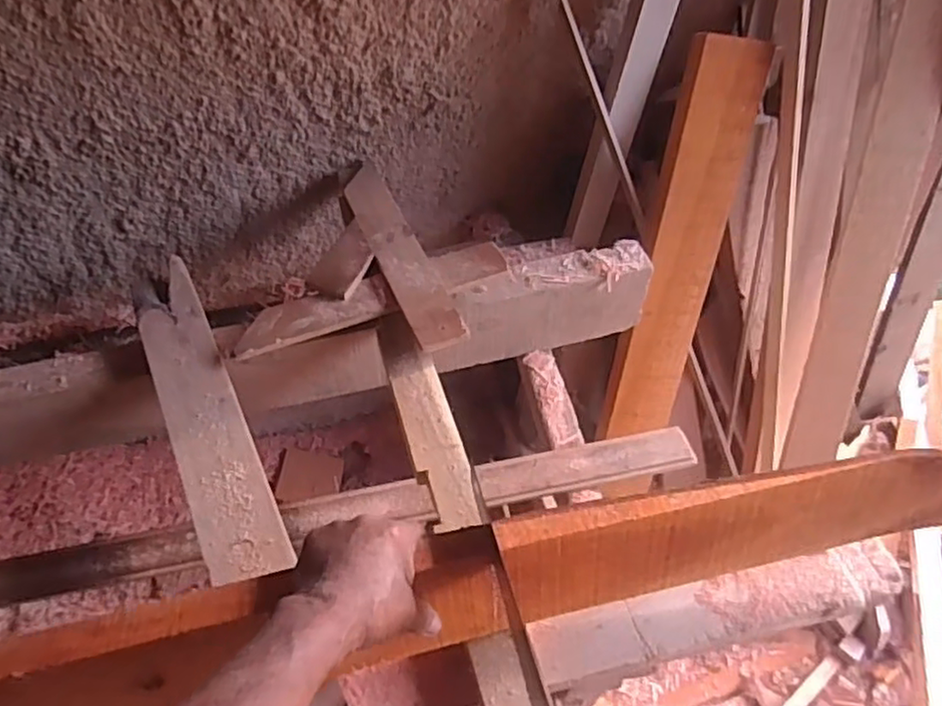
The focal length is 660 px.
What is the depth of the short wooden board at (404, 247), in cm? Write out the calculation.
Endpoints: (356, 170), (448, 345)
Actual span: about 27.2 cm
Span in pixels = sqrt((448 - 356)^2 + (345 - 170)^2) = 198 px
Depth = focal length * actual span / span in pixels = 660 * 27.2 / 198 = 90.7 cm
